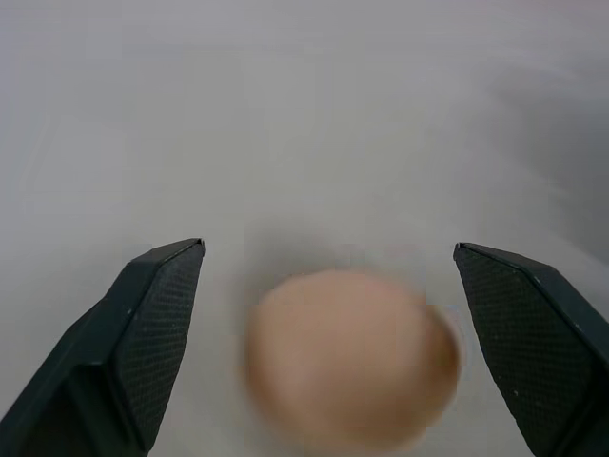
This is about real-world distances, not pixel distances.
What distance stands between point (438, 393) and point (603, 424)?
3.0cm

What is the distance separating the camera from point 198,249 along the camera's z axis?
93 mm

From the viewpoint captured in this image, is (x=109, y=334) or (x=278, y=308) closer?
(x=109, y=334)

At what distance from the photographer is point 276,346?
84 millimetres

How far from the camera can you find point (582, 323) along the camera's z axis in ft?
0.20

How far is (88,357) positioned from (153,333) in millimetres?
13

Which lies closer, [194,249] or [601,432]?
[601,432]

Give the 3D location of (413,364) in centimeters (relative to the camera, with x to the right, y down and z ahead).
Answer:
(2.4, 2.9, 8.1)

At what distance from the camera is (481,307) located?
86 mm

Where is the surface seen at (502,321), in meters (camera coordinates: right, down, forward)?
(0.042, 0.019, 0.078)

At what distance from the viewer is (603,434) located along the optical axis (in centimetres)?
5.5

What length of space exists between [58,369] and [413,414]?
66 mm

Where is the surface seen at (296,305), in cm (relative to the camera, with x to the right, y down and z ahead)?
(-0.2, 1.8, 8.9)

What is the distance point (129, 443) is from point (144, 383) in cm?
1.1

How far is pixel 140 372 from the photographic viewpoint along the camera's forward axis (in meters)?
0.06

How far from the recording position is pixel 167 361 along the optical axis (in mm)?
75

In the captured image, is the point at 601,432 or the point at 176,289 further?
the point at 176,289

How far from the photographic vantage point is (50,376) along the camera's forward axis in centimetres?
5.4

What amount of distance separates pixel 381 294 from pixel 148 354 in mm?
54

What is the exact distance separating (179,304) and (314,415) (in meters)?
0.04

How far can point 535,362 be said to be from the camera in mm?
67
